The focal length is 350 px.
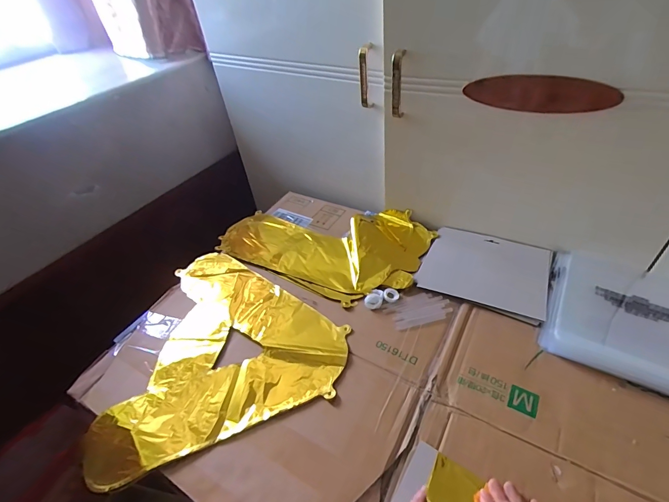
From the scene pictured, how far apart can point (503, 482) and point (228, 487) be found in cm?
31.5

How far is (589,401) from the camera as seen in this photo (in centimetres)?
44.9

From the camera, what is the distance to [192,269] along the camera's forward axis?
69.9 cm

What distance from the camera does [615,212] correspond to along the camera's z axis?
585mm

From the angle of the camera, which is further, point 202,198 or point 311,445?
point 202,198

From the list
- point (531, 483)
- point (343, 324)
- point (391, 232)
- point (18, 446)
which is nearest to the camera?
point (531, 483)

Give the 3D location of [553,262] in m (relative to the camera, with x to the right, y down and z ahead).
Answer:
(0.377, 0.021, 0.609)

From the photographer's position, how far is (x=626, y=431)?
1.375 ft

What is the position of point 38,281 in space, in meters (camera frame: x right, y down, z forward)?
(-0.658, 0.068, 0.786)

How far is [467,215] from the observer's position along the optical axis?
696mm

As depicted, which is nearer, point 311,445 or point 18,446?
point 311,445

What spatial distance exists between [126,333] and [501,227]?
2.324 ft

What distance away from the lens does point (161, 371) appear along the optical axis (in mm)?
530

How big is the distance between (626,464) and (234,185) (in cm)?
117.4

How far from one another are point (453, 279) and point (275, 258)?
33.9 centimetres

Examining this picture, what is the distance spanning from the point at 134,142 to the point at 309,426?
2.941 ft

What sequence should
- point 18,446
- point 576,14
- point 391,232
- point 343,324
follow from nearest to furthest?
point 343,324
point 391,232
point 18,446
point 576,14

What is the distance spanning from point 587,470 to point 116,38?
1.53 metres

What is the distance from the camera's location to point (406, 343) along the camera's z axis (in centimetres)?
53.6

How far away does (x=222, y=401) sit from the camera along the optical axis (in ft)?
1.61

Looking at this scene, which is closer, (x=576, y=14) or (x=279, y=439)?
(x=279, y=439)

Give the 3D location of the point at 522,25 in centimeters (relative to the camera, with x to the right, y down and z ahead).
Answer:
(54.0, -64.9, 102.1)

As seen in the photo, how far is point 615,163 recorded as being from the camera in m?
0.57
